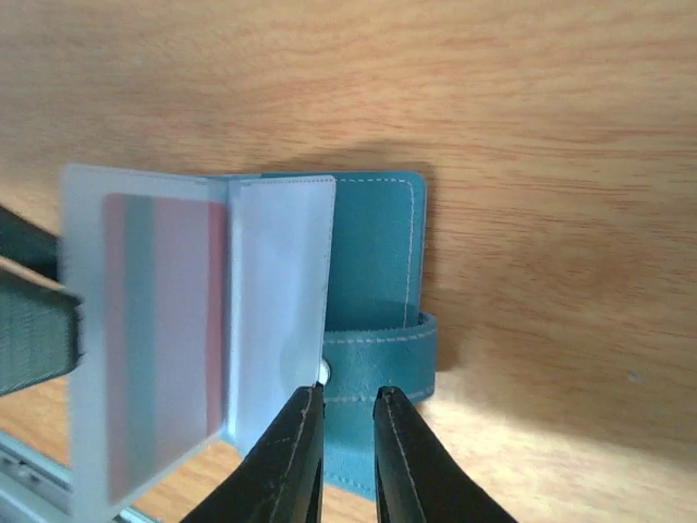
From the hand's current position, the slate blue-grey bifold card holder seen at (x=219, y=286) is to the left.
